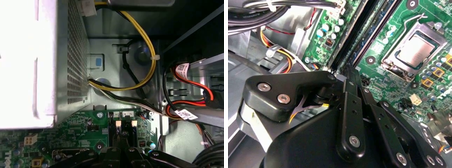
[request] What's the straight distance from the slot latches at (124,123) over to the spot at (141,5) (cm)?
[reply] Somewhere around 15 cm.
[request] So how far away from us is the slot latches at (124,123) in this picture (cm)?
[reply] 19 cm, roughly.
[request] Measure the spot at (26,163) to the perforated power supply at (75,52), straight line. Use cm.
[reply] Somewhere around 18 cm.
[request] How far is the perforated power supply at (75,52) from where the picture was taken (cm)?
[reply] It's about 10 cm away.
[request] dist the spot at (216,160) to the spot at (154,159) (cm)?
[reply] 10 cm
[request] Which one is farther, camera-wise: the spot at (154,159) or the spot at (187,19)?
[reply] Probably the spot at (187,19).
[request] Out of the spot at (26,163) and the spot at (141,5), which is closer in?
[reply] Going with the spot at (141,5).
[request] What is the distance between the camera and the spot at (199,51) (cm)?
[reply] Approximately 13 cm.
